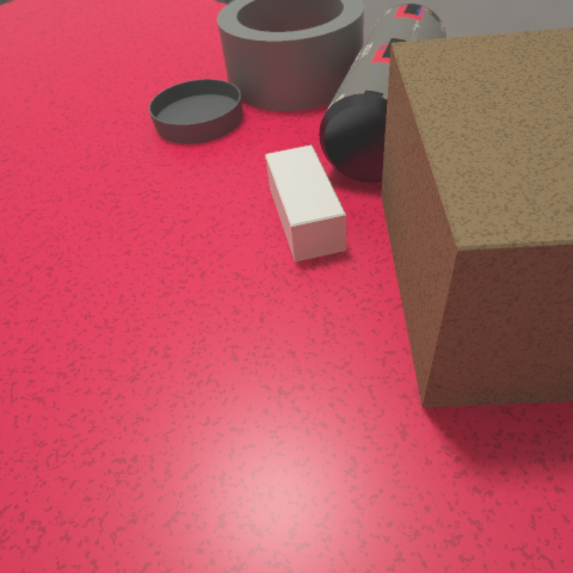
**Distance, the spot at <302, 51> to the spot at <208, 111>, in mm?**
about 78 mm

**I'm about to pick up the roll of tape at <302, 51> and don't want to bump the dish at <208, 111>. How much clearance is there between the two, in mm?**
about 4 mm

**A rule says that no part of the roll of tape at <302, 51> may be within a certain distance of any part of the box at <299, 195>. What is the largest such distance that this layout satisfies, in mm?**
about 85 mm

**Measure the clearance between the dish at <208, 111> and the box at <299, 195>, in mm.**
about 70 mm

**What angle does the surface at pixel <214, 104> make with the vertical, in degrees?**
about 90 degrees

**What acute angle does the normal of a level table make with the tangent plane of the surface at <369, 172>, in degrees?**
about 0 degrees

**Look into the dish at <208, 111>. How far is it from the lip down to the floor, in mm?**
about 11 mm

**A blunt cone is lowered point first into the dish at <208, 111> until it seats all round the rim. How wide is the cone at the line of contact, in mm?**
about 62 mm

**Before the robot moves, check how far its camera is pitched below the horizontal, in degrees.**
about 47 degrees

